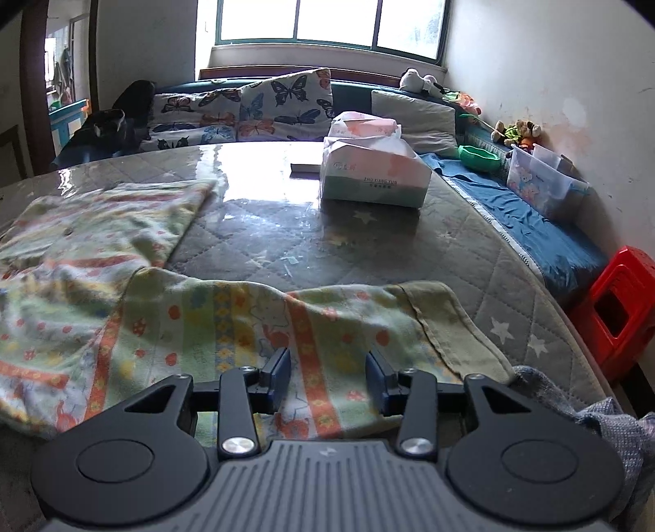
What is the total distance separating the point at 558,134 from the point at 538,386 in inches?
71.15

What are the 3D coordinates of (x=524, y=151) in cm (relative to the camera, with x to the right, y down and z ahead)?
(100.8, -68.6, 121.3)

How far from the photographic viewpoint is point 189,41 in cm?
132.6

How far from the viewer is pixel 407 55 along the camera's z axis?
2.123 metres

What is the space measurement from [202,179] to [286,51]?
2.379 m

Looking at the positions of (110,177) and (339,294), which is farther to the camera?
(110,177)

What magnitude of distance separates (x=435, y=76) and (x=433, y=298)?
9.519ft

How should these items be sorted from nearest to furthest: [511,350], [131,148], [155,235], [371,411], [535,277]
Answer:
[371,411] < [511,350] < [155,235] < [535,277] < [131,148]

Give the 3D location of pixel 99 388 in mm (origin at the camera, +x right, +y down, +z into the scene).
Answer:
(-133, 61, 132)

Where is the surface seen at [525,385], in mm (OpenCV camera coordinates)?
(124, 64, 155)

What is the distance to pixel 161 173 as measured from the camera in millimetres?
376

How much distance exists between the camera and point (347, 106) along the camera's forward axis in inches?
66.59

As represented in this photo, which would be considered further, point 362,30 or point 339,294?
point 362,30

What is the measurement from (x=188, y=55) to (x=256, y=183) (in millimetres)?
1894

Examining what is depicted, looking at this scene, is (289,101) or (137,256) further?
(289,101)

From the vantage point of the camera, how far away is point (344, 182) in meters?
0.315

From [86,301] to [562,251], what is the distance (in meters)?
1.360

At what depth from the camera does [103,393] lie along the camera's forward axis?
13.1 centimetres

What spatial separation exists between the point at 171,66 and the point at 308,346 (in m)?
2.180

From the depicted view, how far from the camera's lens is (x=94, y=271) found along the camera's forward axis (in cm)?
20.0

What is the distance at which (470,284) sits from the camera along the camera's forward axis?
0.245 m

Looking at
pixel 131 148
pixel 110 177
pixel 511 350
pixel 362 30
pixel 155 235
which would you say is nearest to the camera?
pixel 511 350

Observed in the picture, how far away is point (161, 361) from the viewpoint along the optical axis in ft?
0.453
